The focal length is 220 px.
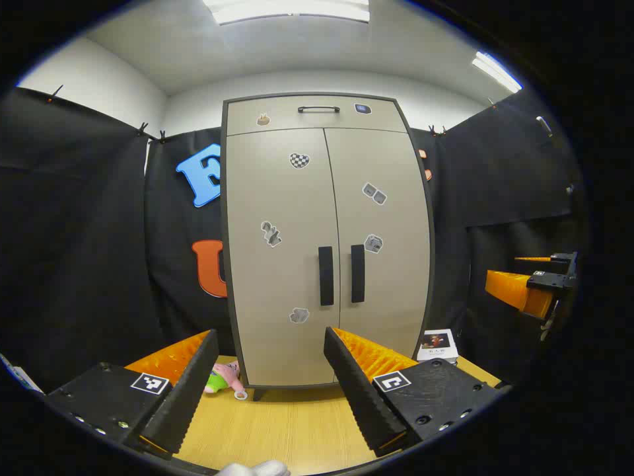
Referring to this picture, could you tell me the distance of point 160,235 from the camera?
79.8 centimetres

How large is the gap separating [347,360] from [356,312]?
1.304 ft

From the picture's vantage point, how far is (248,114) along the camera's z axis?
0.456 metres

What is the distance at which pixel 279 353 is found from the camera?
17.69 inches

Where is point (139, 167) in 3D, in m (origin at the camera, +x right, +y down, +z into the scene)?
(-0.815, -0.397, 0.683)

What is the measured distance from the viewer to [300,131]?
469mm

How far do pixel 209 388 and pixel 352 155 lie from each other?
0.947 m

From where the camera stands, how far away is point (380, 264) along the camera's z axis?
18.80 inches

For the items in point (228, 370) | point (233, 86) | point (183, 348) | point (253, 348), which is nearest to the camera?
point (183, 348)

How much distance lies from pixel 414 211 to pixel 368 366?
461mm

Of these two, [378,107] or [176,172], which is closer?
[378,107]

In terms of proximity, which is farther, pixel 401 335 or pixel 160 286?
pixel 160 286

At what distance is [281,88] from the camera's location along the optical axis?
119.7 cm

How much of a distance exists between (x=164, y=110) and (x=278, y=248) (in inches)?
69.61

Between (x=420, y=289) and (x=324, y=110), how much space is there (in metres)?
0.574

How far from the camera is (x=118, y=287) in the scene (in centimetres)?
56.1

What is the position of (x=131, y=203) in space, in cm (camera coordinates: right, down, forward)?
(-80.6, -18.6, 65.5)

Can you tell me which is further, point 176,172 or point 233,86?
point 233,86

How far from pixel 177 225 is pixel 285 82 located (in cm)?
142.7

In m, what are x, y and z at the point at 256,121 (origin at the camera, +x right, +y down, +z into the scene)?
(-0.140, -0.344, 0.457)

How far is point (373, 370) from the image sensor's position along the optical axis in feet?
0.289

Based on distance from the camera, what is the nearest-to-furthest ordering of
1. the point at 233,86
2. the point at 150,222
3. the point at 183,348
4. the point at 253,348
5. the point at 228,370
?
the point at 183,348
the point at 253,348
the point at 228,370
the point at 150,222
the point at 233,86

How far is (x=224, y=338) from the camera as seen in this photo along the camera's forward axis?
0.865 m
